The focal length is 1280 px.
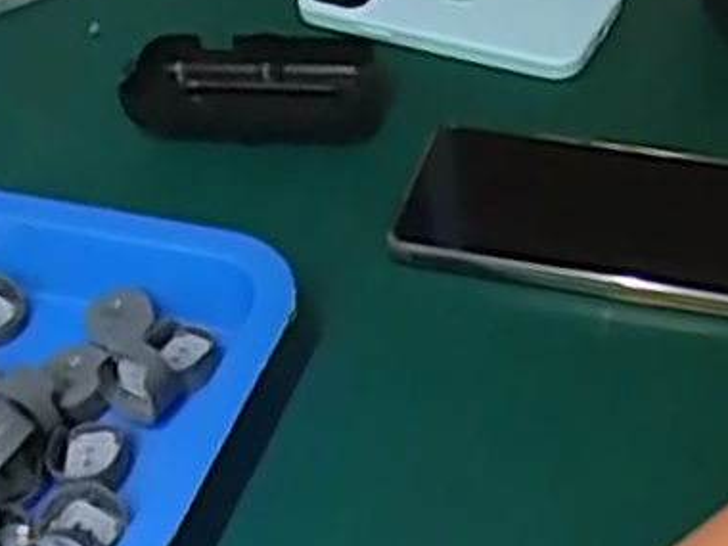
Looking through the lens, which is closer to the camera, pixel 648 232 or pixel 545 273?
pixel 545 273

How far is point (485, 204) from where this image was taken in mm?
542

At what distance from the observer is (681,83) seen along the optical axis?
577mm

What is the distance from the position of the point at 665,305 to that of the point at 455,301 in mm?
79

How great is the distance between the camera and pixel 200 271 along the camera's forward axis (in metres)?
0.477

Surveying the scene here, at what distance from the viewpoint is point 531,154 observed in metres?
0.531

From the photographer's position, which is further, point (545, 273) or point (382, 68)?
point (382, 68)

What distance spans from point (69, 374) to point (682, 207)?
0.254m

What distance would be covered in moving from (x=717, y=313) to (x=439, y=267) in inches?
4.14

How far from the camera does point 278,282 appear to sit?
18.07 inches

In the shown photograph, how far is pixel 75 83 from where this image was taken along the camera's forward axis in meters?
0.618

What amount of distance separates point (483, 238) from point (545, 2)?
134 mm

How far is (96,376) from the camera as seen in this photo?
0.453 m

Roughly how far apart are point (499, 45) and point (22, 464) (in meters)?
0.280

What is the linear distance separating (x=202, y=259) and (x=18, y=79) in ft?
0.660

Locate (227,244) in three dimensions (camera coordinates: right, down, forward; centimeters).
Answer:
(-5.0, -1.1, 47.2)

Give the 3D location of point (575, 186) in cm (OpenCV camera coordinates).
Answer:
(8.9, -3.6, 53.5)

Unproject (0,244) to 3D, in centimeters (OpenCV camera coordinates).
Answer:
(-14.0, -1.2, 50.4)

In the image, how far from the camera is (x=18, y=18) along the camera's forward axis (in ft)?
2.119

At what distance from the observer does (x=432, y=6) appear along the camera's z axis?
23.69 inches
